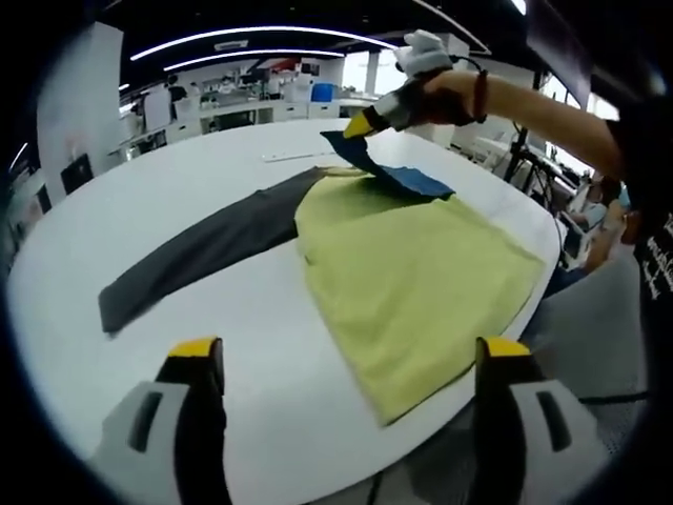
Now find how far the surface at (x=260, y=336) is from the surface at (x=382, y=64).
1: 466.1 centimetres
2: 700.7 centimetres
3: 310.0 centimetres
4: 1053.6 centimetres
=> 2
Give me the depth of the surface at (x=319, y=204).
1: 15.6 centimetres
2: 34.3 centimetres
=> 2
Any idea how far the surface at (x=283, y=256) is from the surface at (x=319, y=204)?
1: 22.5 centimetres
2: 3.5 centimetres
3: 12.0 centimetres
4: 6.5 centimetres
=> 3
